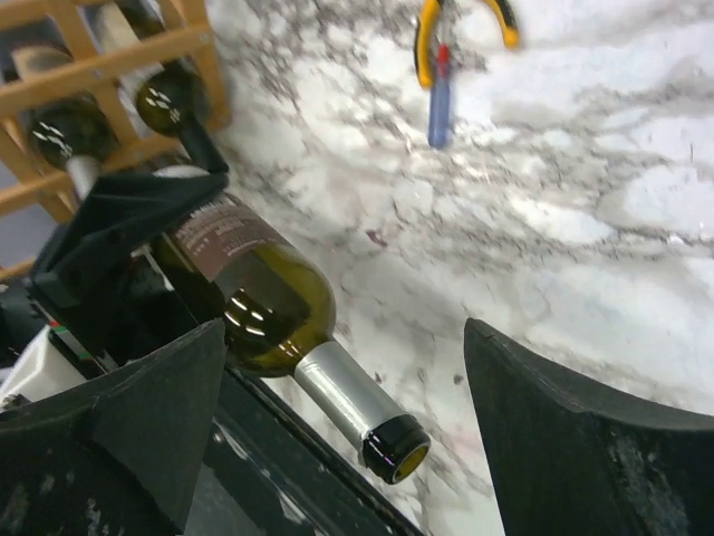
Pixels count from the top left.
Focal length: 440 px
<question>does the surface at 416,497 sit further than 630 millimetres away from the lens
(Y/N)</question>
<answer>N</answer>
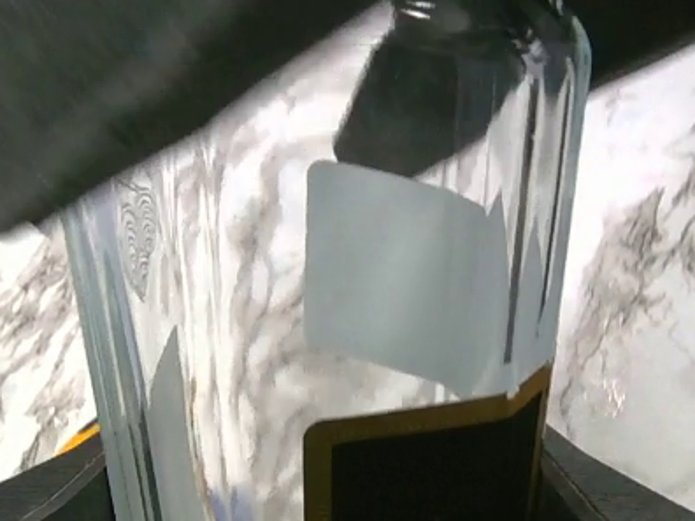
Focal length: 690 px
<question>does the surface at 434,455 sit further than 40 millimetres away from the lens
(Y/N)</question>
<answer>Y</answer>
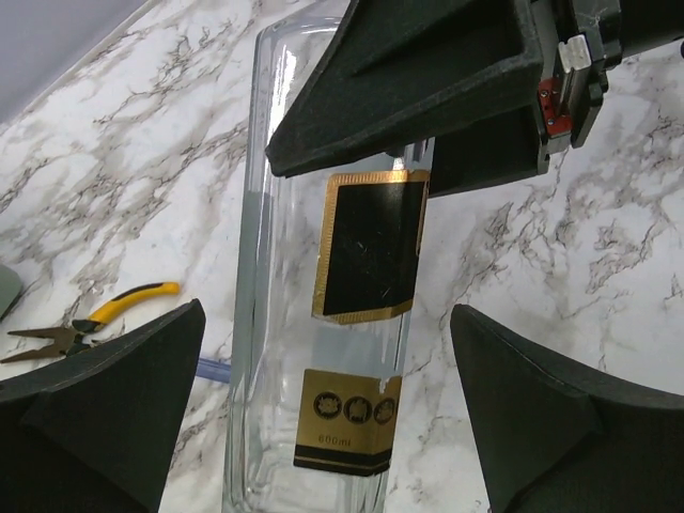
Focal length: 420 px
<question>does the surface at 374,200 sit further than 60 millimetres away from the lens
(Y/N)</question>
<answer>Y</answer>
